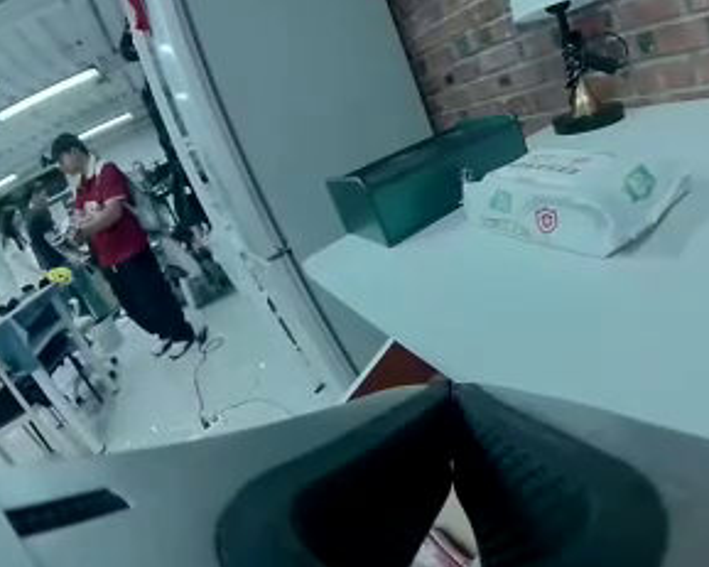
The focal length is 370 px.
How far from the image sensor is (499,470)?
0.287 ft

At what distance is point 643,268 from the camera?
0.603 feet

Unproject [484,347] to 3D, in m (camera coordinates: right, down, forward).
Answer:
(0.074, 0.040, 0.211)

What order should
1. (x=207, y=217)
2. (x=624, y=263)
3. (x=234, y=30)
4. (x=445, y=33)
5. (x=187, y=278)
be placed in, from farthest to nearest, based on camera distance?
(x=187, y=278) > (x=207, y=217) > (x=445, y=33) > (x=234, y=30) > (x=624, y=263)

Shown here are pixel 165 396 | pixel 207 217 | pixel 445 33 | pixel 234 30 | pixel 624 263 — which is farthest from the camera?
pixel 165 396

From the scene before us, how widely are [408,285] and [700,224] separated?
9.19 inches

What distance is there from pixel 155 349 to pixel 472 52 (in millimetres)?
2929

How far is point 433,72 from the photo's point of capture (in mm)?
905

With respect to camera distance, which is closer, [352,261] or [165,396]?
[352,261]

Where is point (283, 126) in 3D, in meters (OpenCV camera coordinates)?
(-0.171, -0.342, 0.790)

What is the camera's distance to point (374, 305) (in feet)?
1.05

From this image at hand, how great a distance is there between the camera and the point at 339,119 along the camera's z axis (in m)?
0.84

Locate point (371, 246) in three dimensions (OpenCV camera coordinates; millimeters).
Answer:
(19, -43, 441)

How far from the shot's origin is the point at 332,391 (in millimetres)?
1386

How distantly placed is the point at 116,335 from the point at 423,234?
378.0cm

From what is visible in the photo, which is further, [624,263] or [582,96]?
[582,96]

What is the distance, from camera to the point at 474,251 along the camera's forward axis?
31.3 cm

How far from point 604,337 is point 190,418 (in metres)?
1.98

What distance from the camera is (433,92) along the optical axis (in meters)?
0.95

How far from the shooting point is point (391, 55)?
33.55 inches

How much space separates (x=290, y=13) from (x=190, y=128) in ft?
1.43

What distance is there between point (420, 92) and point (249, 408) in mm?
1469

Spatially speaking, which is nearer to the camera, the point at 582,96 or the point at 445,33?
the point at 582,96
